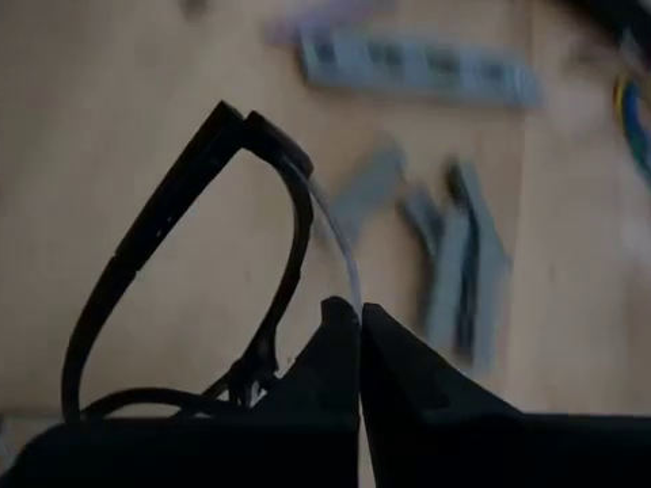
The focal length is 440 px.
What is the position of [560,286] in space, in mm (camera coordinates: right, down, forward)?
(189, 34, 357)

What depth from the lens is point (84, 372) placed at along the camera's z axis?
0.19m

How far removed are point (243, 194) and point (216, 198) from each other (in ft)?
0.05

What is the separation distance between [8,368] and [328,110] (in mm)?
224

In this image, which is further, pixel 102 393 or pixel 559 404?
pixel 559 404

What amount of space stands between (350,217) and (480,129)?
162 mm

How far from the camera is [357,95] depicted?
0.995ft

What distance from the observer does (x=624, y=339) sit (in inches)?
14.99

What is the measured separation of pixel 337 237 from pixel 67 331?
150 mm

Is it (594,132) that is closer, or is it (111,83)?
(111,83)

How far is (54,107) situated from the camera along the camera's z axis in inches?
8.22

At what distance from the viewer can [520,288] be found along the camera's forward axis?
0.33m

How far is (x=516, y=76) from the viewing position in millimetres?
398

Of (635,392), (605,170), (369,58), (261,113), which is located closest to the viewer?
(261,113)

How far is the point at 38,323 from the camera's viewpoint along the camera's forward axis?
18.4 centimetres

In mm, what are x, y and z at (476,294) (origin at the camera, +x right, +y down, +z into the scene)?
(97, 33, 287)

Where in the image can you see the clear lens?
(351, 277)

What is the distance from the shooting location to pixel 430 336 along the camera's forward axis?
0.27 meters
